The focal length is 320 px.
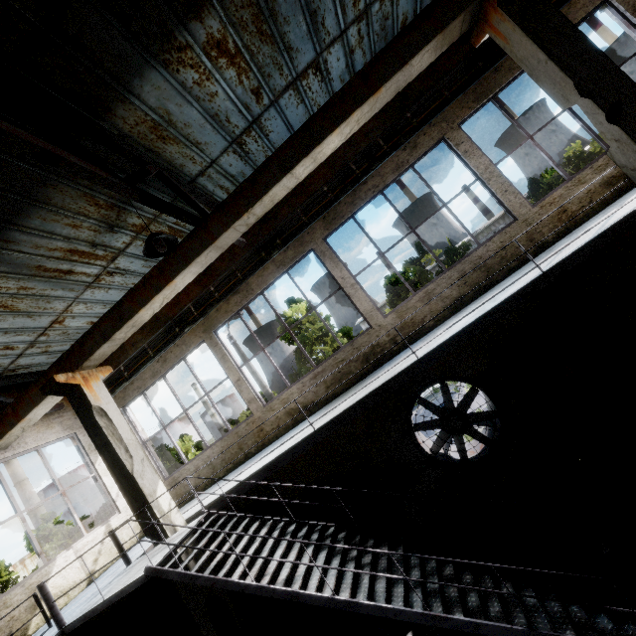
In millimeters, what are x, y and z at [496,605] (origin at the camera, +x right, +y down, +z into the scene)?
(1996, 3219, 3559)

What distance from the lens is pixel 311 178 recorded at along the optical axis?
8.37 m

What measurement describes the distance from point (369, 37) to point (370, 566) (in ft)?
29.7

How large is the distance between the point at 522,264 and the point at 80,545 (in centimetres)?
1228

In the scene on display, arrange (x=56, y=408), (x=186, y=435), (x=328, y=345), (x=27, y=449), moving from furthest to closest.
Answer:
1. (x=186, y=435)
2. (x=328, y=345)
3. (x=56, y=408)
4. (x=27, y=449)

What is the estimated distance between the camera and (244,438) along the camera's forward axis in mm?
8938

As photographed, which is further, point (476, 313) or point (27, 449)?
point (27, 449)

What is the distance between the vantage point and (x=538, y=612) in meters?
3.46

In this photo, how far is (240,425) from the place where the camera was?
8.96m

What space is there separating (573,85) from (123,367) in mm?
11911

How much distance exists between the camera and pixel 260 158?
23.8 ft

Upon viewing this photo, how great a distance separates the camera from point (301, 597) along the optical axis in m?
3.83

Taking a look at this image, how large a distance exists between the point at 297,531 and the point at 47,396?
6848 millimetres

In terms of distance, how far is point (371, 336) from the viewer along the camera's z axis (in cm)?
803

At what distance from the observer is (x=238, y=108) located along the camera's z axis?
5.81m

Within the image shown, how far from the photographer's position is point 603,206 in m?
6.79

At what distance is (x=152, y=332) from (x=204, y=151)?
228 inches

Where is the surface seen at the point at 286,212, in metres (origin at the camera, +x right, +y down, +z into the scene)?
(-0.84, -2.84, 8.55)

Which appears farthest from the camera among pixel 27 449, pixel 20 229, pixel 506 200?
pixel 27 449

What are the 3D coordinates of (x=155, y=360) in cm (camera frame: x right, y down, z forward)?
(-493, 128, 964)

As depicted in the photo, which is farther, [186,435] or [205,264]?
[186,435]

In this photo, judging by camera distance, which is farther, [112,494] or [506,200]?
[112,494]

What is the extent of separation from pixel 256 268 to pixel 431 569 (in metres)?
7.22
